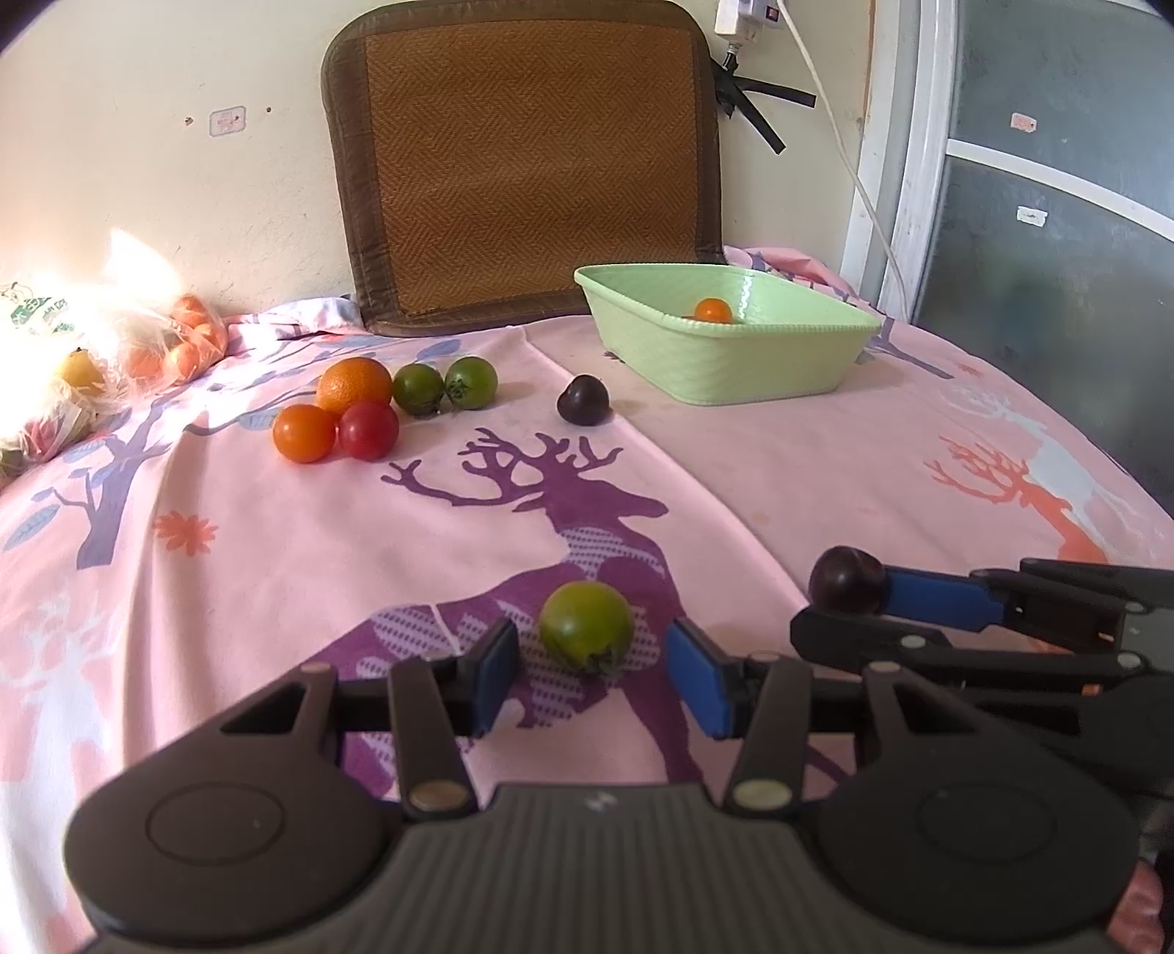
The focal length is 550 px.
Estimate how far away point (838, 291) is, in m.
0.59
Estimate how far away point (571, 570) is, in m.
0.19
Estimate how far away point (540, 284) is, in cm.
49.2
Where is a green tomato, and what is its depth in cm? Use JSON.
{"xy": [585, 624], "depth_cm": 14.8}
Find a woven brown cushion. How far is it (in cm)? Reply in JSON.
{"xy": [525, 153], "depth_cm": 42.5}
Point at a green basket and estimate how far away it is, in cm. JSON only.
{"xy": [723, 362], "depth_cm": 27.9}
